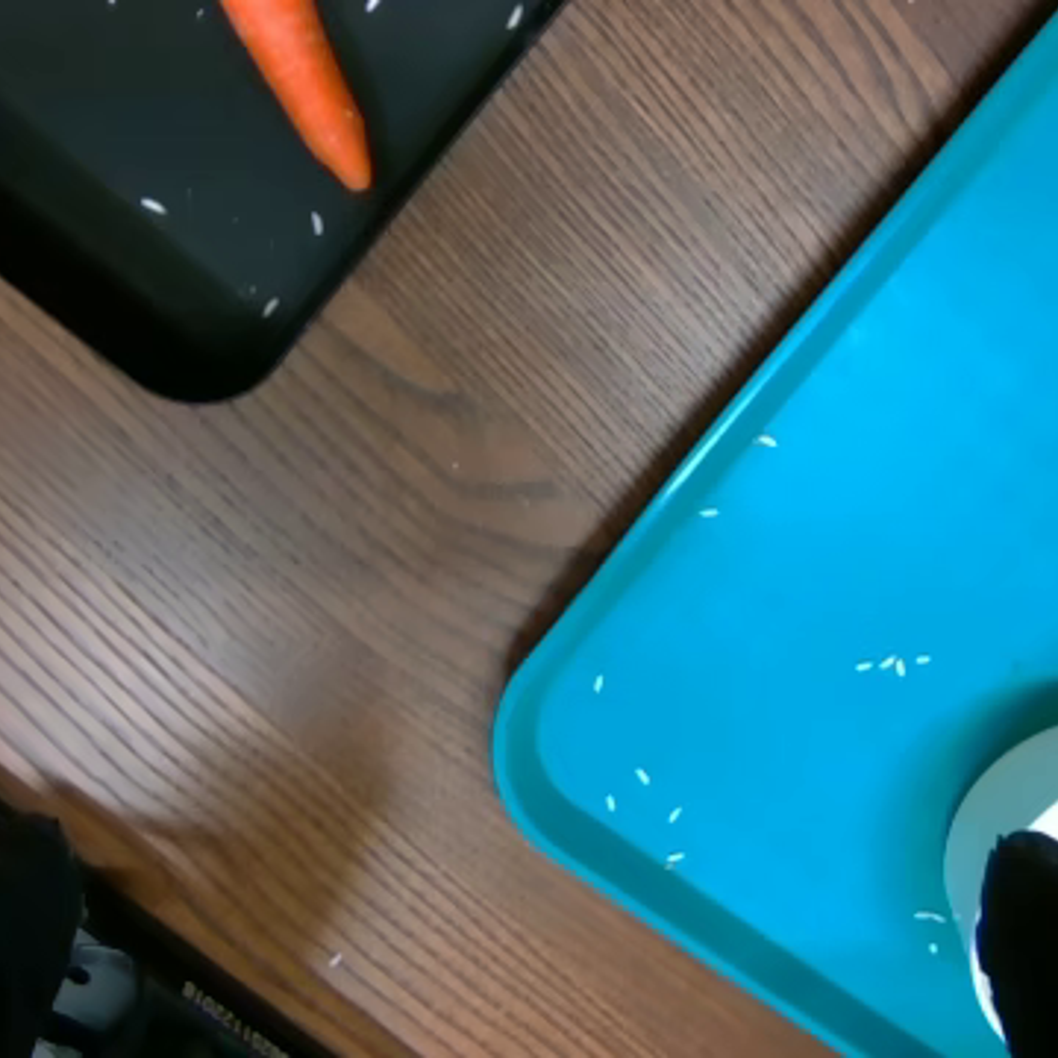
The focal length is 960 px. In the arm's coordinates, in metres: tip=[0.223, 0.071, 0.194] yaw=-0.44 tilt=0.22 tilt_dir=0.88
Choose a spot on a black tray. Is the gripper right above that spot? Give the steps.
Black tray: pixel (36, 113)
Going straight down, the gripper lands at: (493, 482)
Error right in the picture ≈ -0.125 m
Error up in the picture ≈ 0.104 m
Picture right, in the arm's axes = (cos(yaw), sin(yaw)) = (cos(-0.44), sin(-0.44)) = (0.905, -0.426)
Picture up, in the arm's axes = (-sin(yaw), cos(yaw)) = (0.426, 0.905)
Move = error right × picture right + error up × picture up = -0.125 × (0.905, -0.426) + 0.104 × (0.426, 0.905) = (-0.069, 0.147) m
Target = tip + move = (0.223, 0.071) + (-0.069, 0.147) = (0.154, 0.218) m
Length of the move = √((-0.069)² + 0.147²) = 0.162 m
Lined up (within 0.02 m)? 0.162 ≥ 0.02, so no
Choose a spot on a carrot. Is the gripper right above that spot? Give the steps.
Carrot: pixel (336, 127)
Going straight down, the gripper lands at: (493, 482)
Error right in the picture ≈ -0.041 m
Error up in the picture ≈ 0.098 m
Picture right, in the arm's axes = (cos(yaw), sin(yaw)) = (cos(-0.44), sin(-0.44)) = (0.905, -0.426)
Picture up, in the arm's axes = (-sin(yaw), cos(yaw)) = (0.426, 0.905)
Move = error right × picture right + error up × picture up = -0.041 × (0.905, -0.426) + 0.098 × (0.426, 0.905) = (0.005, 0.106) m
Target = tip + move = (0.223, 0.071) + (0.005, 0.106) = (0.228, 0.177) m
Length of the move = √(0.005² + 0.106²) = 0.106 m
Lined up (within 0.02 m)? 0.106 ≥ 0.02, so no
